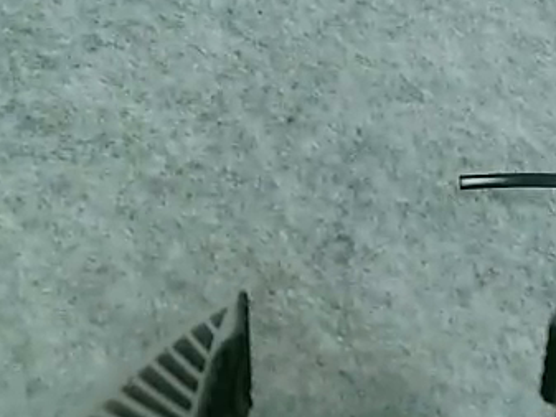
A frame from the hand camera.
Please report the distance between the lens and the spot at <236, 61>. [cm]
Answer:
27.0cm from the camera.
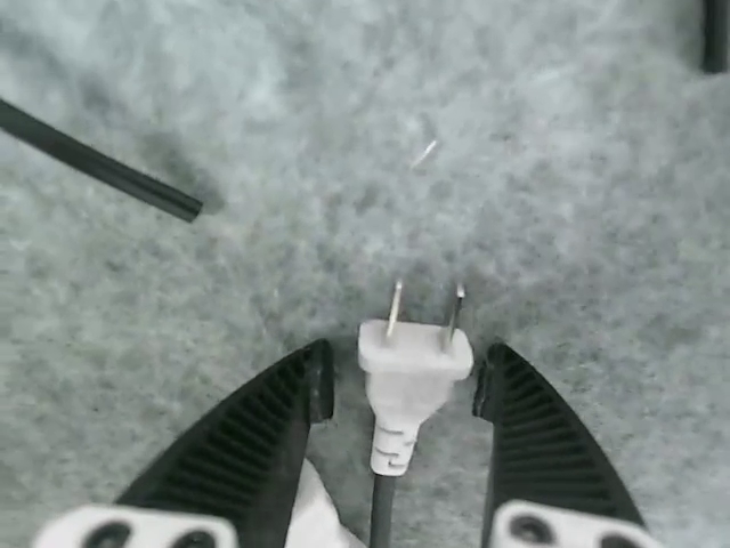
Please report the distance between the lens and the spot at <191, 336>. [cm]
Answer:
11.9cm from the camera.
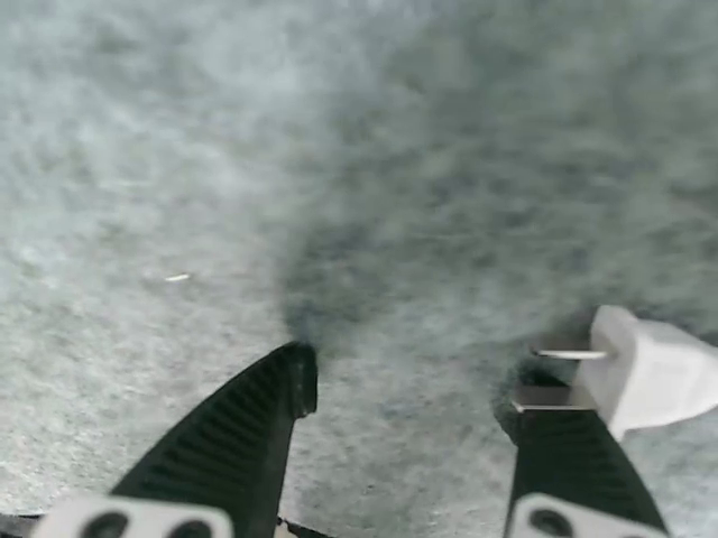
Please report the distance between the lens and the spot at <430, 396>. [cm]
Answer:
14.1cm from the camera.
